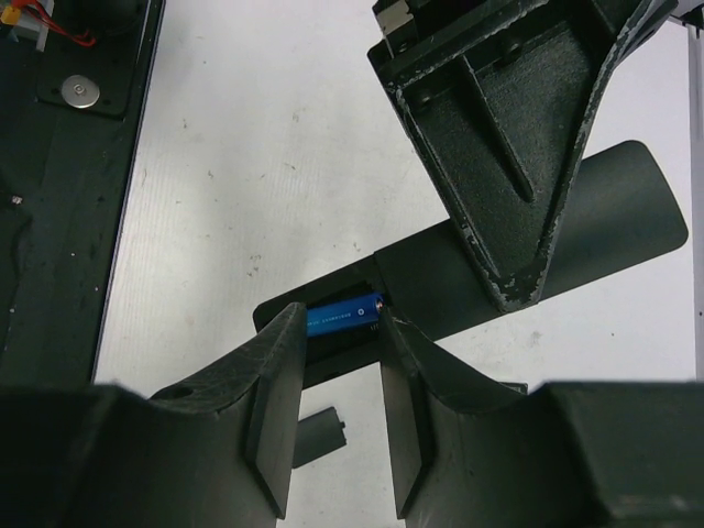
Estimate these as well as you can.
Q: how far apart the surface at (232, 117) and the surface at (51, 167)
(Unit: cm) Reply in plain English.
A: Measured in 3D, the distance from the surface at (232, 117) to the surface at (51, 167) is 16.2 centimetres.
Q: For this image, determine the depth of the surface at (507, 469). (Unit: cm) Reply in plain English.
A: The surface at (507, 469) appears at a camera distance of 4.0 centimetres.
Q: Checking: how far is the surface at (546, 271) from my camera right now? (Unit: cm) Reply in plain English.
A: The camera is separated from the surface at (546, 271) by 13.3 centimetres.
